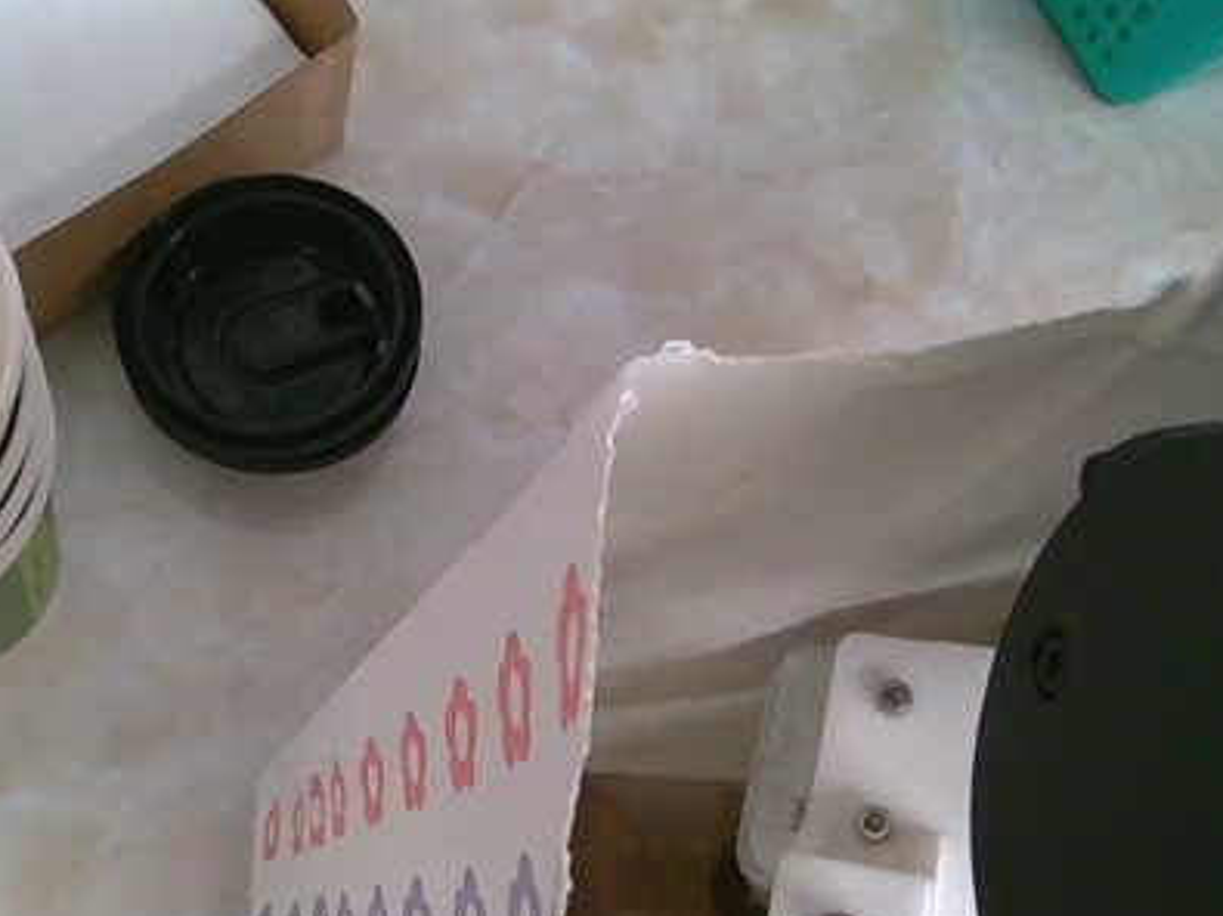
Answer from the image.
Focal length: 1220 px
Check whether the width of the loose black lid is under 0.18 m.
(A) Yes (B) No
A
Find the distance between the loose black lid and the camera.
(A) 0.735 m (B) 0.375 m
B
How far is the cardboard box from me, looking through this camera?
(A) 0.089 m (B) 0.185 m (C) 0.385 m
C
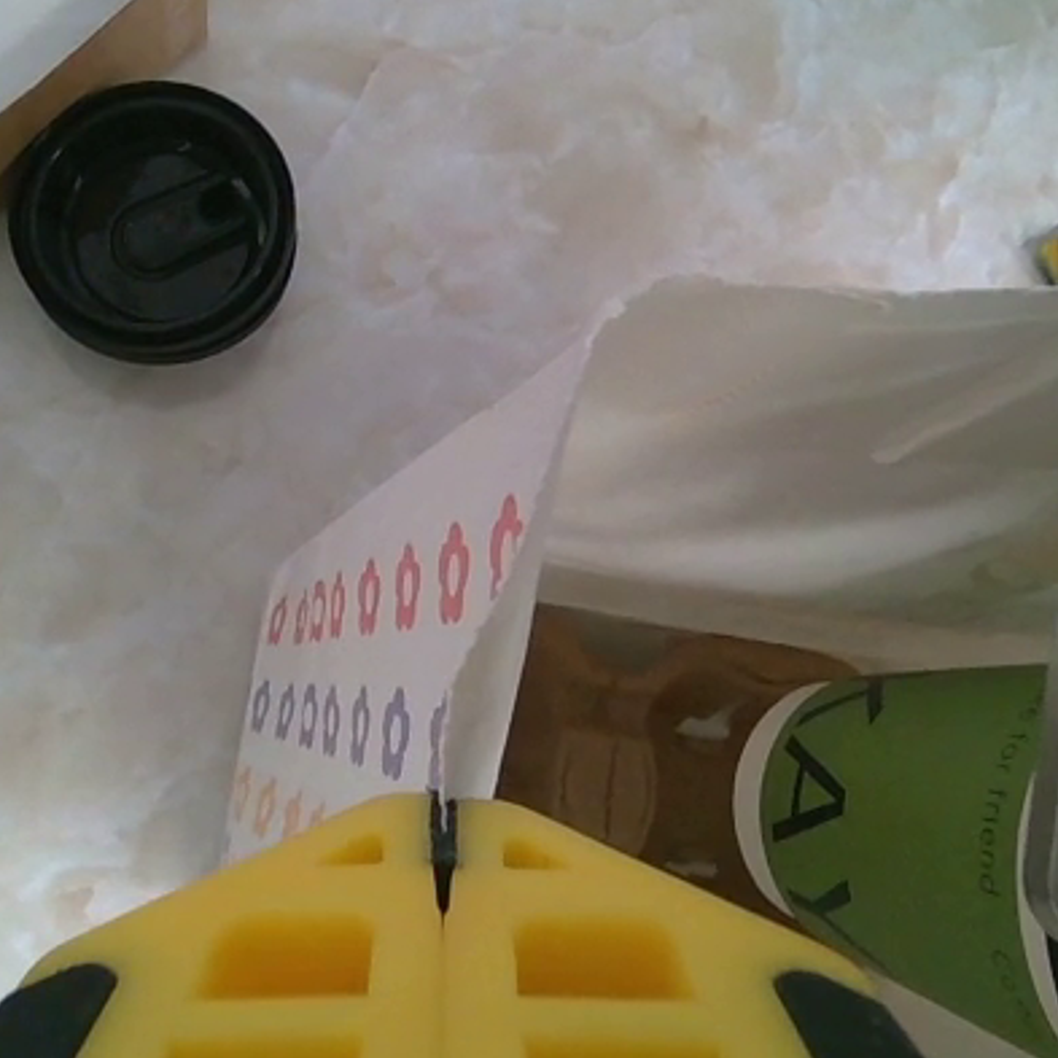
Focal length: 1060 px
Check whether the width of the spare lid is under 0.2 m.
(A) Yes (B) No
A
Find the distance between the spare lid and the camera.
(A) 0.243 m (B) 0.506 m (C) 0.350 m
C
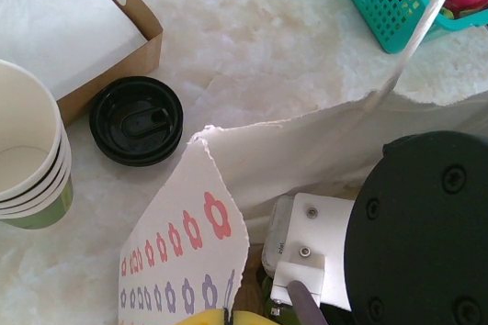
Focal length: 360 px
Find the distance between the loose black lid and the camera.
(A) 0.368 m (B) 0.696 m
A
